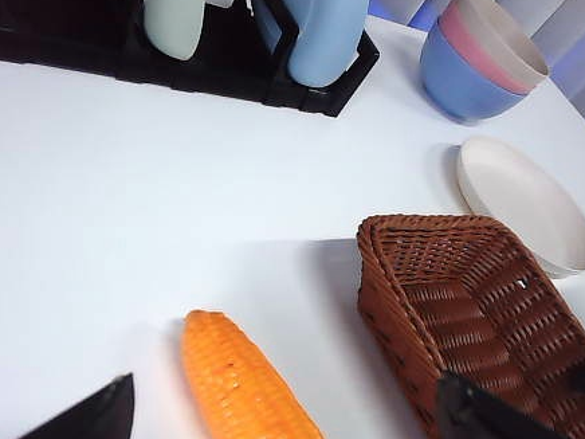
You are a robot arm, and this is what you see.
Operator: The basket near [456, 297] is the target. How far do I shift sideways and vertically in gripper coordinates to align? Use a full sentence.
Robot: Aligning the claw with the basket near [456, 297] in the end effector's frame takes 5.8 in to the right and 5.3 in down.
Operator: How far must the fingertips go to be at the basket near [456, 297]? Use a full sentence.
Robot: Measured from the fingertips, the basket near [456, 297] is 16.9 in away.
